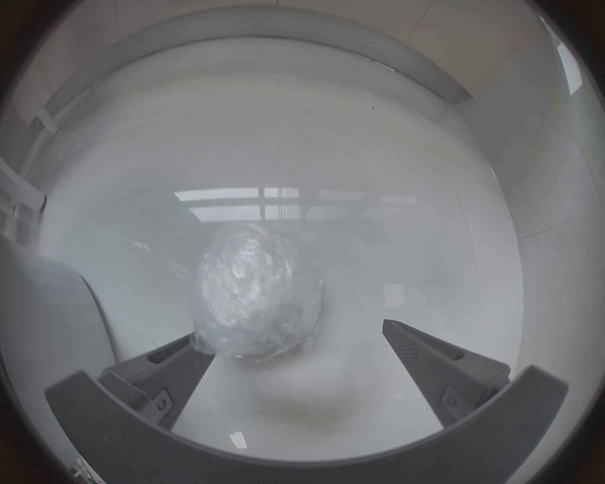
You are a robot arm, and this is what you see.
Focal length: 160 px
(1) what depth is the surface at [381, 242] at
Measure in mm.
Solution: 158 mm
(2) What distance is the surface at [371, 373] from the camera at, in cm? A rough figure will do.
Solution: 12 cm
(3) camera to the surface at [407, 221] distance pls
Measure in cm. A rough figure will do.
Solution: 17 cm
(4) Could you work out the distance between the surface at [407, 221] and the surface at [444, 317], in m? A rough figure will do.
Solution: 0.13 m
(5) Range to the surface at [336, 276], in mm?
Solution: 140 mm
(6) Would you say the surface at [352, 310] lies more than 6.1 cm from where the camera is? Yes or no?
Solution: yes
